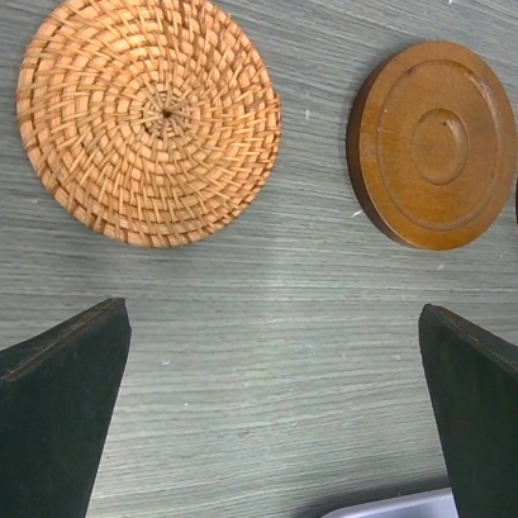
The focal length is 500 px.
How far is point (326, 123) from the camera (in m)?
0.240
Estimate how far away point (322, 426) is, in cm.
25.5
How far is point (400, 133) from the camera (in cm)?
24.9
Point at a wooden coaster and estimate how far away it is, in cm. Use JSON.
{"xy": [433, 126], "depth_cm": 26.1}
